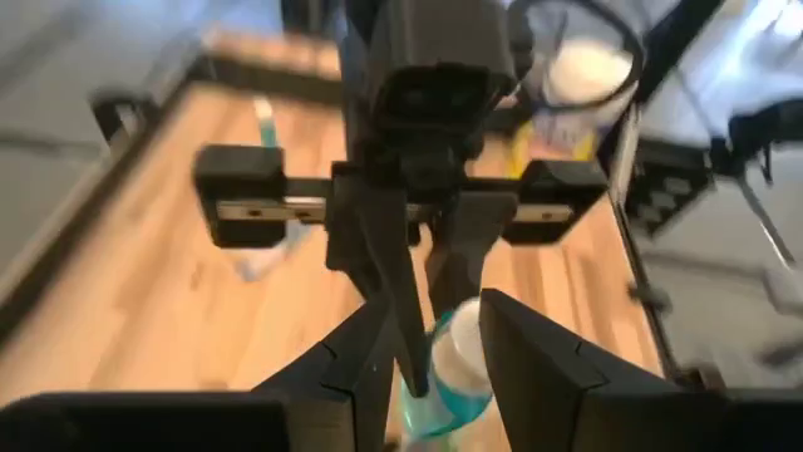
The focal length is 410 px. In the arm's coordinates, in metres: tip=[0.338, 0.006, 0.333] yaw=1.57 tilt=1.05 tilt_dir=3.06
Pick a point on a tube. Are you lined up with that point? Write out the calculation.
Tube: pixel (448, 369)
Going straight down, the gripper lands at: (416, 362)
Offset right in the image ≈ 0.004 m
Offset up in the image ≈ -0.013 m
Image right, in the arm's axes = (cos(yaw), sin(yaw)) = (cos(1.57), sin(1.57)) = (0.001, 1.000)
Image up, in the arm's axes = (-sin(yaw), cos(yaw)) = (-1.000, 0.001)
Move = offset right · image right + offset up · image up = 0.004 · (0.001, 1.000) + (-0.013) · (-1.000, 0.001) = (0.013, 0.004) m
New position = tip + move = (0.338, 0.006) + (0.013, 0.004) = (0.351, 0.010) m
Distance to move = √(0.013² + 0.004²) = 0.014 m
Lined up (within 0.02 m)? 0.014 < 0.02, so yes
